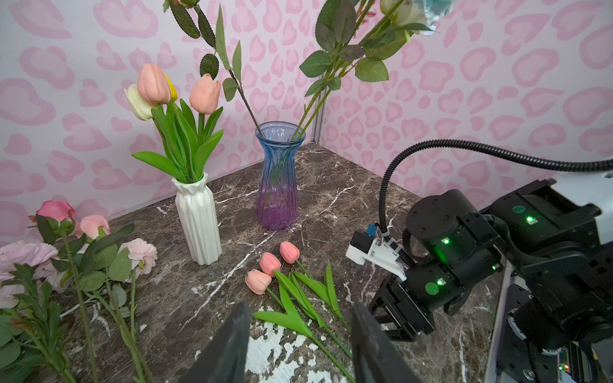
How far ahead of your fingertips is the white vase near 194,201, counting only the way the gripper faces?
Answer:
I'd say 24.4 centimetres.
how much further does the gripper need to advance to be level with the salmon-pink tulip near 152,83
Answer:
22.8 centimetres or so.
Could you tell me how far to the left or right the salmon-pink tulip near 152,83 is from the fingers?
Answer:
For the salmon-pink tulip near 152,83: 18.0 centimetres to the left.
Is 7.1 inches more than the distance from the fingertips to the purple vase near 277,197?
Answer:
No
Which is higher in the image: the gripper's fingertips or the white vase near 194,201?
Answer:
The white vase near 194,201 is higher in the image.
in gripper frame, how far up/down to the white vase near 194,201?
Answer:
The up/down move of the end effector in its own frame that lines it up with the white vase near 194,201 is 8.5 centimetres down.
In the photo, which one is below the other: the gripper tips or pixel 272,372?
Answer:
Pixel 272,372 appears below the gripper tips in the photo.
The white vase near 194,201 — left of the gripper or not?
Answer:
Yes
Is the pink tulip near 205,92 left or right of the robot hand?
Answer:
That's left.
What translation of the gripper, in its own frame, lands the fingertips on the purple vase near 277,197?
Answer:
Measured from the fingertips in the gripper frame, the purple vase near 277,197 lies 4.8 centimetres to the left, 13.8 centimetres down and 35.5 centimetres forward.
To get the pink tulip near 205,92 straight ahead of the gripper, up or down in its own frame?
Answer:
In the tool frame, pointing straight at the pink tulip near 205,92 requires the gripper to move up.
